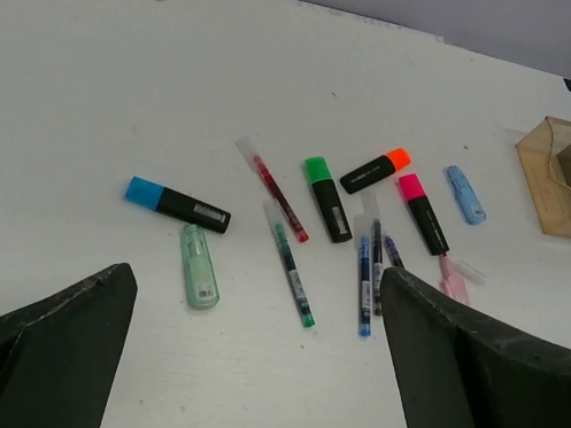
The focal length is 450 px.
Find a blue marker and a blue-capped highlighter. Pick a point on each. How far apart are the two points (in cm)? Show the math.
Blue marker: pixel (465, 195), depth ≈ 58.1 cm
Blue-capped highlighter: pixel (177, 203), depth ≈ 44.8 cm
Difference across the image ≈ 34.5 cm
Depth difference = 58.1 − 44.8 = 13.3 cm
Distance = √(difference across the image² + depth difference²) = √(34.5² + 13.3²) = 37.0 cm
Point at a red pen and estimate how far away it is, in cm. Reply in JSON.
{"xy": [276, 193], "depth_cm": 50.0}
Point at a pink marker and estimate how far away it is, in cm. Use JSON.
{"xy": [450, 280], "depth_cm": 51.8}
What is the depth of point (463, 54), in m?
0.750
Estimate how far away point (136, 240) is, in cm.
43.4
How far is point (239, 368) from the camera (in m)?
0.408
